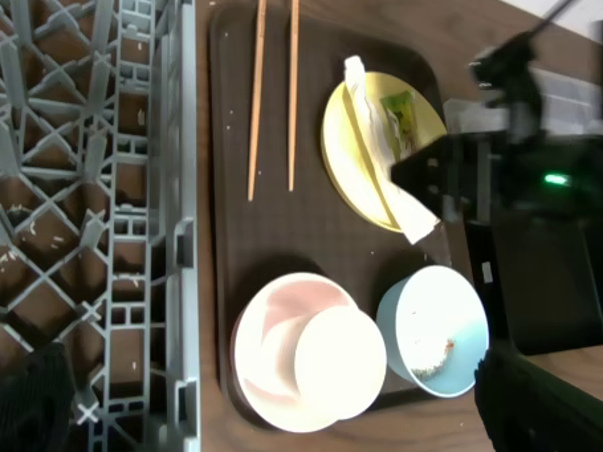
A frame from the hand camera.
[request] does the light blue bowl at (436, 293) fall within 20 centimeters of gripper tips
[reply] No.
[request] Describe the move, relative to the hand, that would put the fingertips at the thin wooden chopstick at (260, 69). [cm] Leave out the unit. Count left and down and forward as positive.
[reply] (1.6, -1.4, 37.8)
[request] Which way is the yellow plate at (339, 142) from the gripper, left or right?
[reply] right
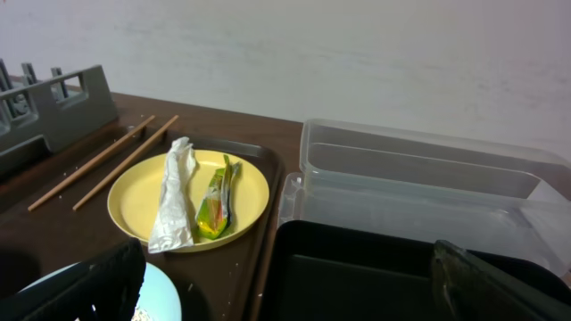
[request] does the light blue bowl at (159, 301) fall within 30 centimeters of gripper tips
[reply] Yes.
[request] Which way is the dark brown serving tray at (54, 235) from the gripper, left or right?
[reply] left
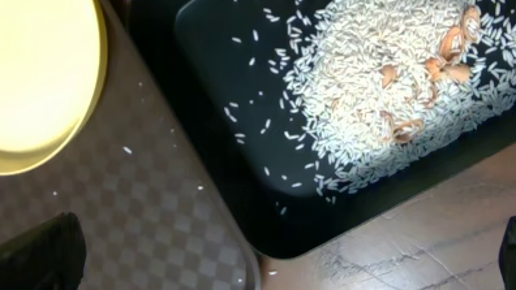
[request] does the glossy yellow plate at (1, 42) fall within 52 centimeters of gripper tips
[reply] Yes.
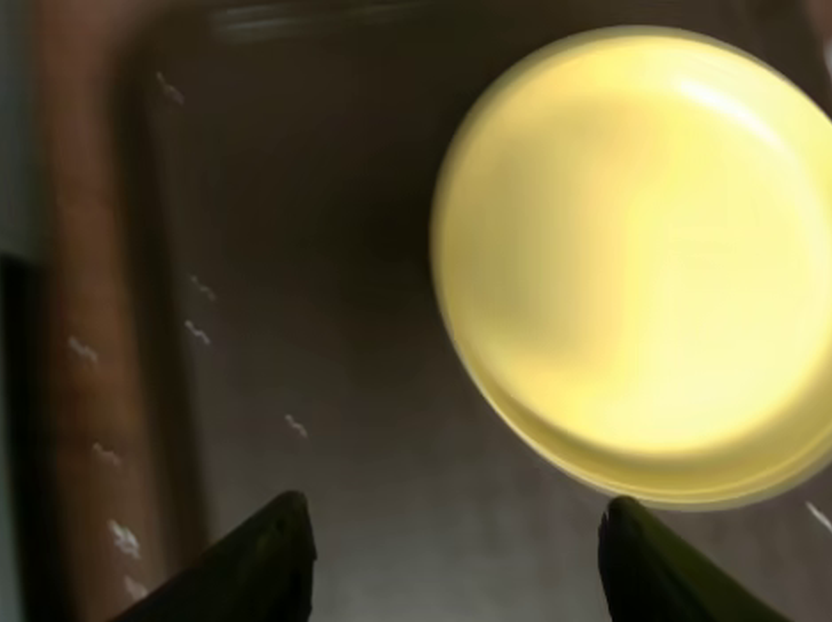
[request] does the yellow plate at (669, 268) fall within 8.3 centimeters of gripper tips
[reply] No.
